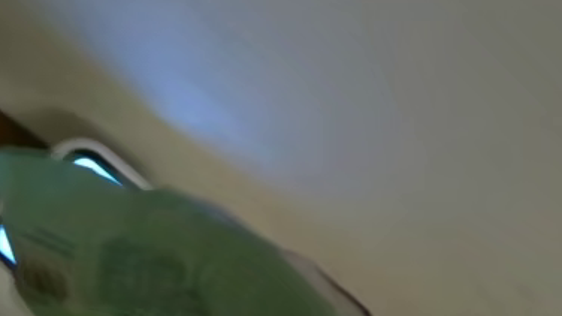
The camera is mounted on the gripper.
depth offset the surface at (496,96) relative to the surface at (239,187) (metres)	-0.105
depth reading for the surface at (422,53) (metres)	0.240
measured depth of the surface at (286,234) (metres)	0.366
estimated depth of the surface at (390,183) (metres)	0.301
